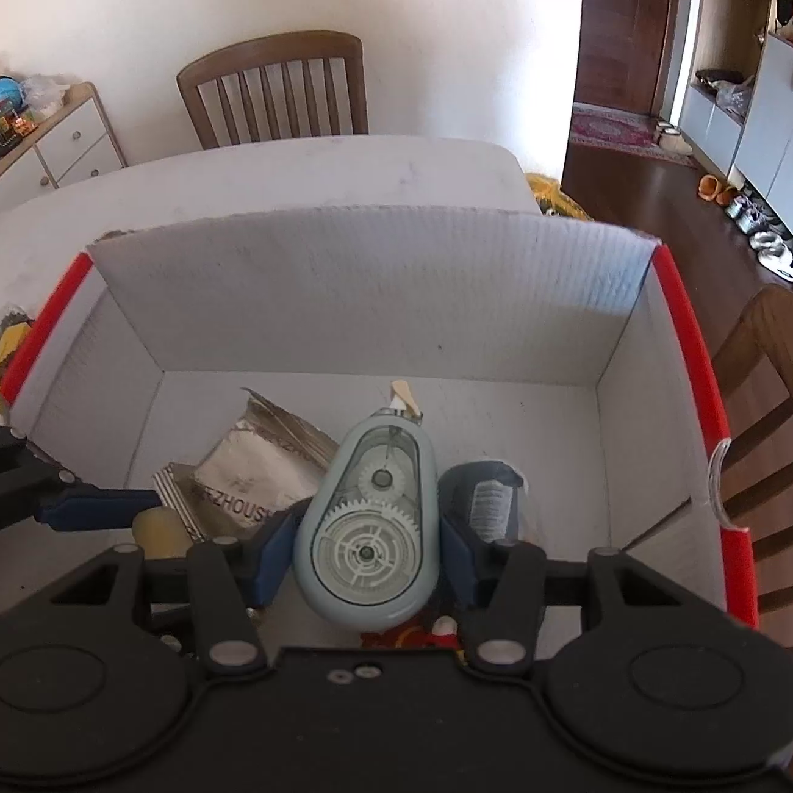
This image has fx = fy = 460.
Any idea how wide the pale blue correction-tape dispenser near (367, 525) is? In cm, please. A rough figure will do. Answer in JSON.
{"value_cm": 4}

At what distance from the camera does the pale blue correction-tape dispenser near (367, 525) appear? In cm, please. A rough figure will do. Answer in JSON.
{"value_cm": 13}

